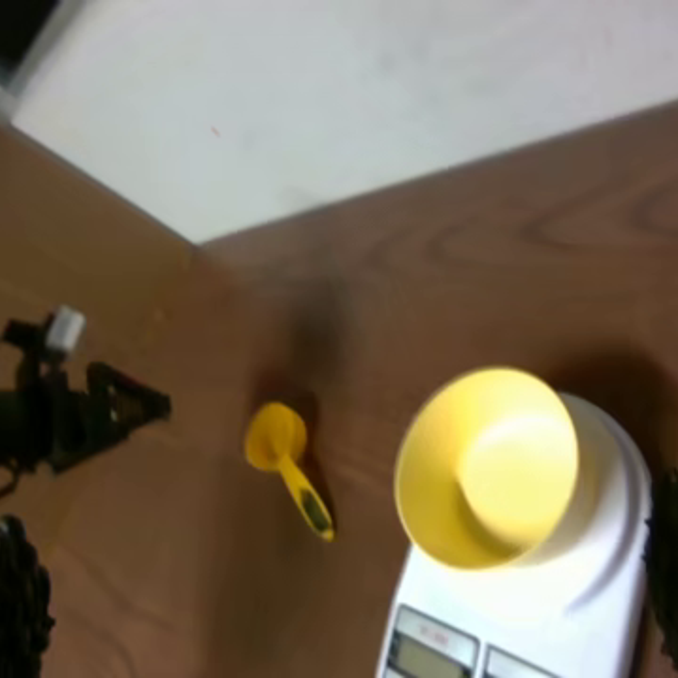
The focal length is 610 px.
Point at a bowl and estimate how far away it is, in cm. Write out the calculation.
Location: (488, 462)
Endpoints: (486, 368), (486, 567)
Span in the image = 567 − 368 = 199 px
Physical span ≈ 11.6 cm
Distance from the camera = focal length × physical span ÷ span in the image = 610 × 11.6 ÷ 199 = 35.6 cm
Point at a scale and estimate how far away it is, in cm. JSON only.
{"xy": [554, 613], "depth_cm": 33.3}
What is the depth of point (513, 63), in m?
0.498
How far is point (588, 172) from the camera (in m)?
0.505
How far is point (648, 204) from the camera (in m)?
0.448
